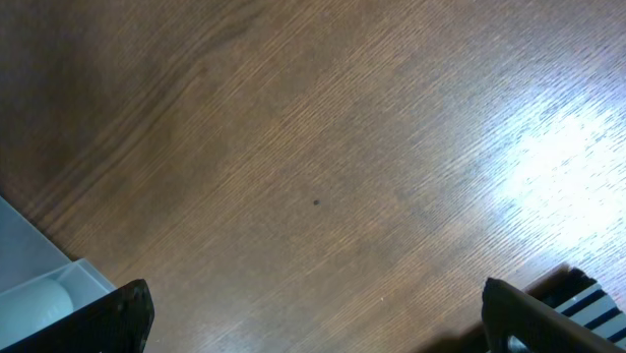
Please tell me the depth of the point at (292, 191) as seen from the camera. The depth of the point at (292, 191) is 0.275 meters.
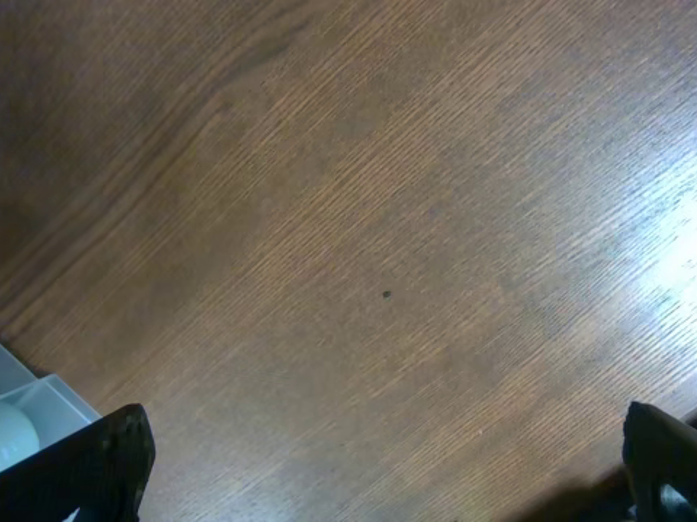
Please tell me the depth of the point at (540, 483) as seen from the camera. The depth of the point at (540, 483) is 0.286 meters.
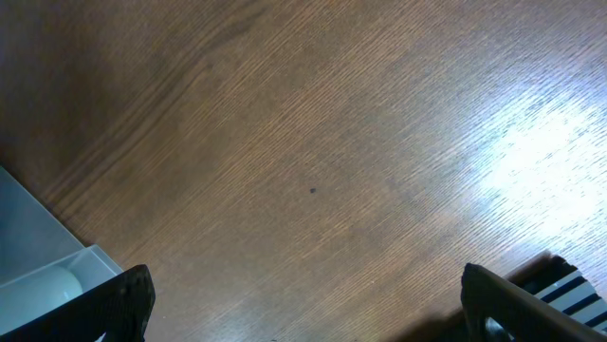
Please tell me the depth of the point at (511, 136) as seen from the camera. The depth of the point at (511, 136) is 0.249 meters.
